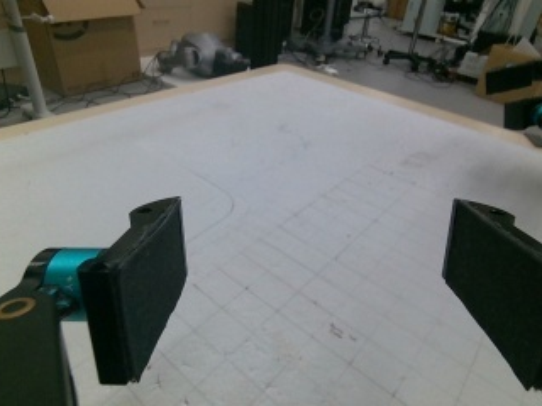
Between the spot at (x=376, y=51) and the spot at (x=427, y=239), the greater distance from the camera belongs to the spot at (x=376, y=51).
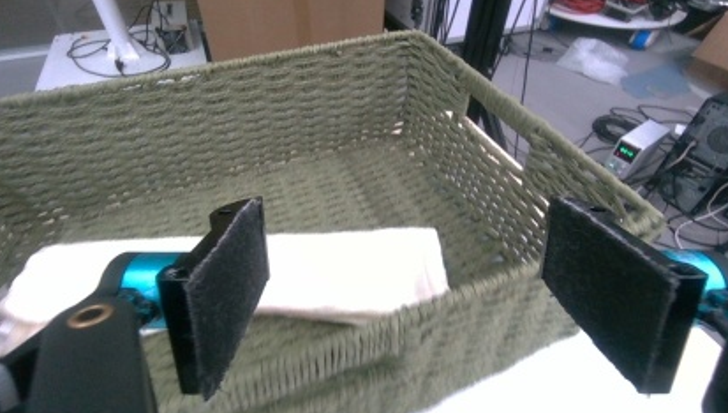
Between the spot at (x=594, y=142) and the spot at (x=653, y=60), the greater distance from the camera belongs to the spot at (x=653, y=60).
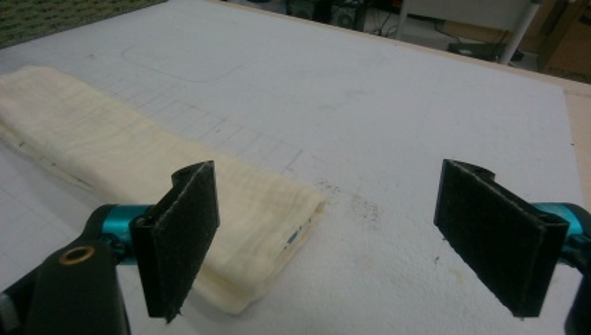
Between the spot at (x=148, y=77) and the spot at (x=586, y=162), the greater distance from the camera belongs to the spot at (x=148, y=77).
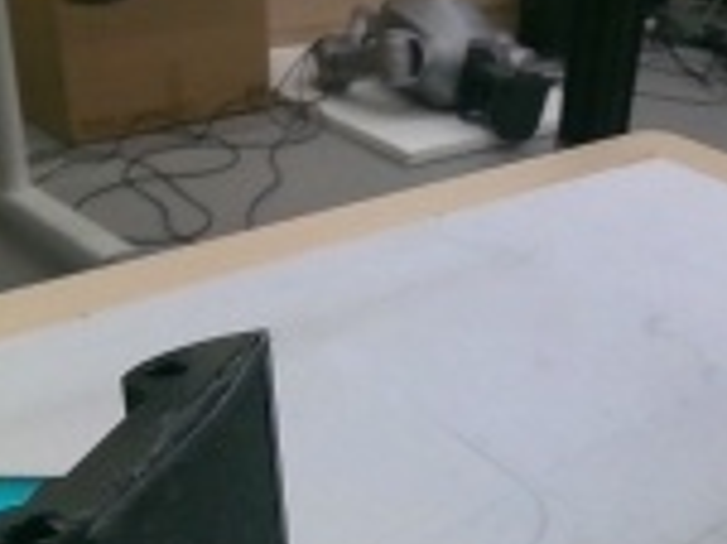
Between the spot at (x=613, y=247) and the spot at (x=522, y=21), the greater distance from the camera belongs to the spot at (x=522, y=21).
